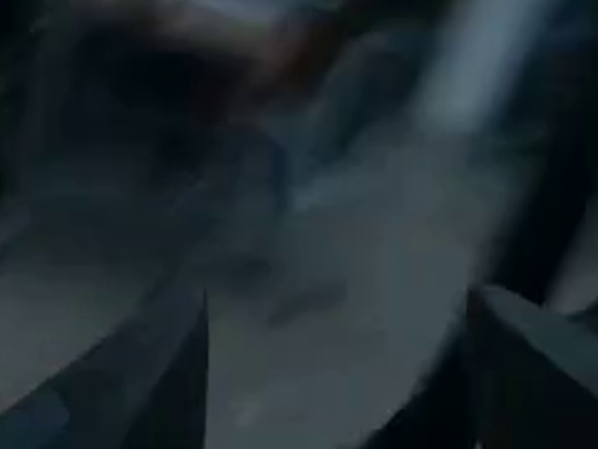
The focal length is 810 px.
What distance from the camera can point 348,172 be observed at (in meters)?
3.00

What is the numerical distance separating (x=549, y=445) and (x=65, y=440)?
0.159 feet

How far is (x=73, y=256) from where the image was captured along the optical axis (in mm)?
2731

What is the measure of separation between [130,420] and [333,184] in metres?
2.92

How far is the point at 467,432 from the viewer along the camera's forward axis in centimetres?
48.1

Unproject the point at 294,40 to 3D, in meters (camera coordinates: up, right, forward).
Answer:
(0.652, -0.020, 2.826)

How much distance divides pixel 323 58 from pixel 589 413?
2859mm

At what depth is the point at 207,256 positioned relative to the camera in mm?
3068

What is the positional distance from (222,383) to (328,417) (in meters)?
0.34

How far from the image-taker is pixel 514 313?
0.10 m

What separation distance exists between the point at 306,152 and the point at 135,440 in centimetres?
287.1

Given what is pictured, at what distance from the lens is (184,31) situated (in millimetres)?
2502

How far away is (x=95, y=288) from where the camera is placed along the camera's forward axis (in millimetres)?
2602

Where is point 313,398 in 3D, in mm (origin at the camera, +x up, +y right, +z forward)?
(-531, 43, 2498)

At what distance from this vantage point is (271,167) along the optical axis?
2.94 meters

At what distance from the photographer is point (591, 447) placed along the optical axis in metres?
0.08

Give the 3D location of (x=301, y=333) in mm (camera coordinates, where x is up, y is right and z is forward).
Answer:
(-379, 6, 2837)
